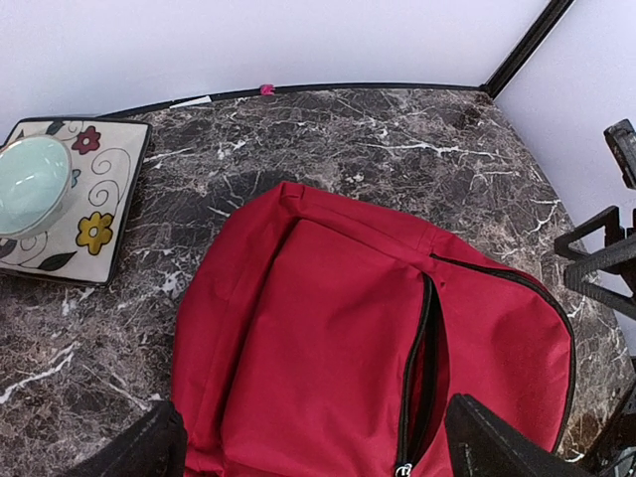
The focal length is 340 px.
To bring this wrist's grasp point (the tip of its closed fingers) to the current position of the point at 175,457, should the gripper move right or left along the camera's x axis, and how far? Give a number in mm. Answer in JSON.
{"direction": "left", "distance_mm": 43}

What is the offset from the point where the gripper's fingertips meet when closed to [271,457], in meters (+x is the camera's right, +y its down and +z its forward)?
(-0.031, 0.114, 0.134)

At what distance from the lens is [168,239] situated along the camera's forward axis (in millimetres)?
337

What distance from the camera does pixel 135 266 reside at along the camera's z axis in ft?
1.034

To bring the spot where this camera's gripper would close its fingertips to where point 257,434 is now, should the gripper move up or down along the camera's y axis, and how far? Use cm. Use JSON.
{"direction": "down", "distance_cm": 9.6}

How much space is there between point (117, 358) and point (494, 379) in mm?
391

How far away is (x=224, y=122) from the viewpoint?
42.2 centimetres

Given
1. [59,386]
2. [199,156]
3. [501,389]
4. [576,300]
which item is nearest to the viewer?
[59,386]

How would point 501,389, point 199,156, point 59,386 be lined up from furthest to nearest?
point 199,156, point 501,389, point 59,386

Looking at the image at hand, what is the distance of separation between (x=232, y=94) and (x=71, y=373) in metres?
0.422

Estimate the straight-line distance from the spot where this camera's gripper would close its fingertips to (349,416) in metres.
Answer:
0.177

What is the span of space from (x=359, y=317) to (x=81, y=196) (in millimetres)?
322

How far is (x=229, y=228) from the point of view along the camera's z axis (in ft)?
0.984

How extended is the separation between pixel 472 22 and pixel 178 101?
1.760 ft

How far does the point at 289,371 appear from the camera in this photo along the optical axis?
0.265 meters

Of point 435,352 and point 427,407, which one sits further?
point 435,352

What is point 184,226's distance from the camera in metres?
0.348

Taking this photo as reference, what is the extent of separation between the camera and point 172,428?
0.276ft

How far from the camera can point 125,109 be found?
415 millimetres

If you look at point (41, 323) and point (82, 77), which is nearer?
point (41, 323)

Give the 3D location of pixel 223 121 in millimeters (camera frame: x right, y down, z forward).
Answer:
(-114, -156, 423)

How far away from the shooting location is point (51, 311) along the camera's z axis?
270 millimetres

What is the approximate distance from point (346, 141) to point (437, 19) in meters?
0.293

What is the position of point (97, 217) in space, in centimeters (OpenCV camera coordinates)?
(-22.4, -2.4, 31.4)

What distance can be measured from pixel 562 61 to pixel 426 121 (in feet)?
1.273

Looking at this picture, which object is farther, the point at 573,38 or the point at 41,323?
the point at 573,38

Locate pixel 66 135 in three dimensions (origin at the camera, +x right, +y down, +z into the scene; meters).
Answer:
(-0.306, -0.131, 0.340)
